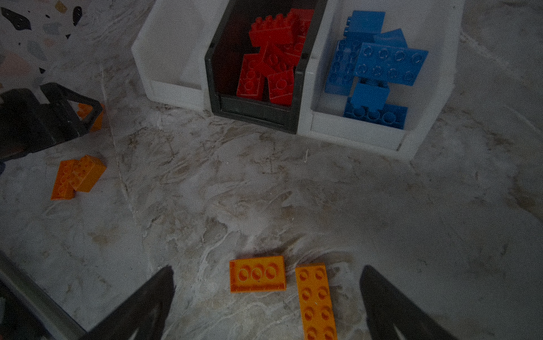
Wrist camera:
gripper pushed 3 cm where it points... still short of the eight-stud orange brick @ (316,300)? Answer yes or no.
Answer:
Yes
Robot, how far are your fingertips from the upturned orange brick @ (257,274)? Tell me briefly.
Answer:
13.8 cm from the fingertips.
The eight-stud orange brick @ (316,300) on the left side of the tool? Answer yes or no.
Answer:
No
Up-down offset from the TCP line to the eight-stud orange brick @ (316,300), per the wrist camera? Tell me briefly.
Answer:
Target offset 10.7 cm down.
